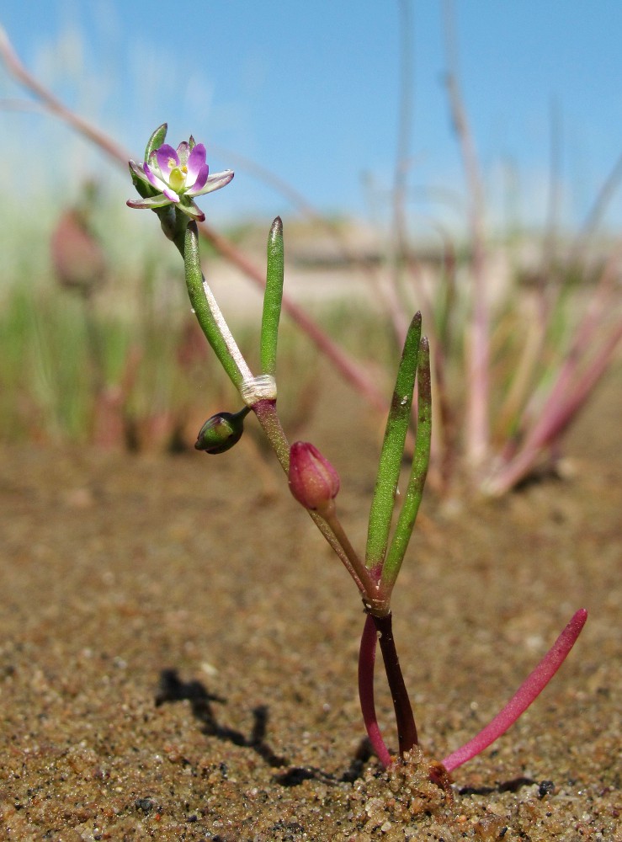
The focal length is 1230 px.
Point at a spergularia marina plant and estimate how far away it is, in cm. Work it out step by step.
Pixel: (309, 467)
Opposite edges: (157, 129), (486, 745)
Apparent size = √((486 - 157)² + (745 - 129)²) = 698 px
Real size ≈ 4.8 cm
Distance from the camera = focal length · real size / apparent size = 1230 · 4.8 / 698 = 8.5 cm
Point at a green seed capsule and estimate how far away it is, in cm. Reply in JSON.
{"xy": [221, 432], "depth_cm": 8.3}
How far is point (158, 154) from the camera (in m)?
0.08
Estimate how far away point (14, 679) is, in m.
0.12
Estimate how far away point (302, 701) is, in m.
0.12
